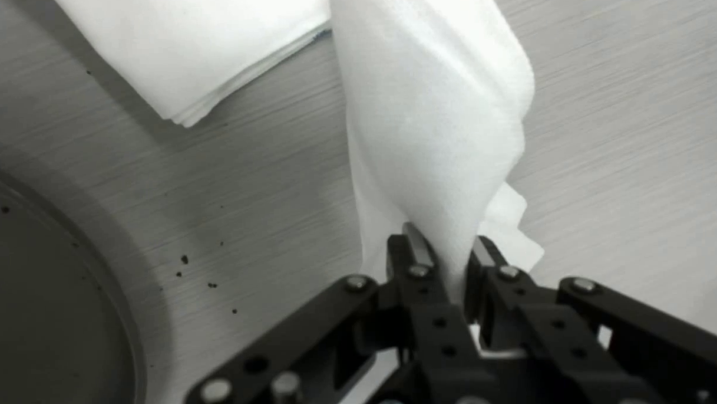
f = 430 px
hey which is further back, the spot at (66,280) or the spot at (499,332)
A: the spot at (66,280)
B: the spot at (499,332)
A: the spot at (66,280)

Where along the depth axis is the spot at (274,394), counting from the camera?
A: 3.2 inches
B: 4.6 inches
A: 3.2 inches

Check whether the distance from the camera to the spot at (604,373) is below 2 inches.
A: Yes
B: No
B: No

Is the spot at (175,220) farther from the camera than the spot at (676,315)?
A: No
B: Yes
A: No

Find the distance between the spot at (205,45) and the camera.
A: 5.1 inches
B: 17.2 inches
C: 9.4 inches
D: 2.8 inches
C: 9.4 inches

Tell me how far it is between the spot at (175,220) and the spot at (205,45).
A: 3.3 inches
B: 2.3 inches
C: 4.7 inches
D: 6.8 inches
C: 4.7 inches

